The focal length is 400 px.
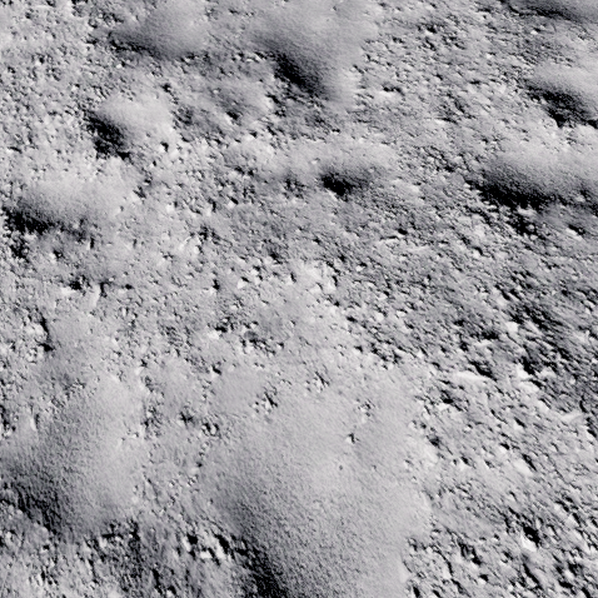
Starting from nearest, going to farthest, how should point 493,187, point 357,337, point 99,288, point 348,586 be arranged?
point 348,586
point 357,337
point 493,187
point 99,288

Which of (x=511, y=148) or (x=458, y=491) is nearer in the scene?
(x=458, y=491)

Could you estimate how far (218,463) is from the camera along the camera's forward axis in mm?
2702

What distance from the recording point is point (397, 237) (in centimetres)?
302

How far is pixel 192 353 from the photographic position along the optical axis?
298cm

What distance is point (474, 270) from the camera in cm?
283

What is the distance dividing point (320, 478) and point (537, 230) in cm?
229

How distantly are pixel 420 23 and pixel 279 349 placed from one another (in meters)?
3.50

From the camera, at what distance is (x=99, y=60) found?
13.4ft

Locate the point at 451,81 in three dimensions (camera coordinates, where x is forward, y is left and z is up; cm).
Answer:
(346, -140, 200)

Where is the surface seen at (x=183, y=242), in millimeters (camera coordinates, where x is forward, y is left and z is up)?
(3325, 958, 485)

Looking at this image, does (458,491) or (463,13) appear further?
(463,13)

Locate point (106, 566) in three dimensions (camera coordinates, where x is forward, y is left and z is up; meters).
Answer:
(2.60, 1.14, -1.58)

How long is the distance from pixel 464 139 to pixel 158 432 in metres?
3.28

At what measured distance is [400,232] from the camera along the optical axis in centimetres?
303

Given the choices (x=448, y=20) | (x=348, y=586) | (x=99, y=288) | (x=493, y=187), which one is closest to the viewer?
(x=348, y=586)

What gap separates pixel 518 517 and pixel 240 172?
314 centimetres

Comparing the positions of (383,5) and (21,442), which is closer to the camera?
(21,442)

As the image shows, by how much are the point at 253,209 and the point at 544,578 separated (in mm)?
2984

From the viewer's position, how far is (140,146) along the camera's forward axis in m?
3.72

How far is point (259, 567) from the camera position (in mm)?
2466

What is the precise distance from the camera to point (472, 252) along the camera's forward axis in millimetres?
2883

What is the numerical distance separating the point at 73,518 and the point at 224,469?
993 mm
